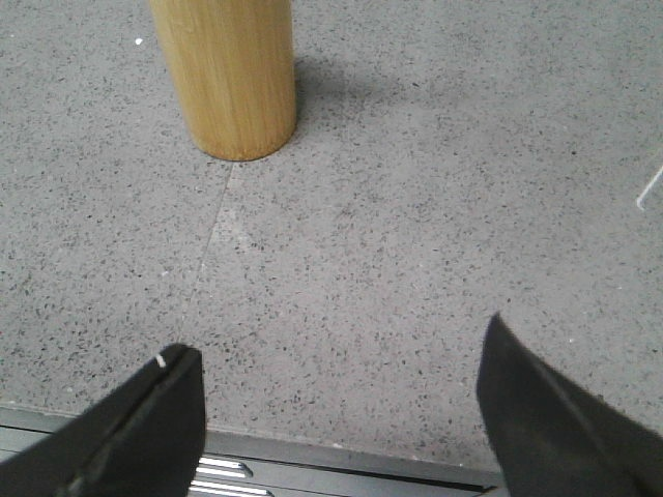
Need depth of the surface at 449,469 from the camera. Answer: 257 mm.
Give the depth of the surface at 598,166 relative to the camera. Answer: 357 mm.
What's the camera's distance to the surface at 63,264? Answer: 316 mm.
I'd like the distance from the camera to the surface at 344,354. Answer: 284 mm.
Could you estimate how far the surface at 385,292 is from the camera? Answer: 305 mm.
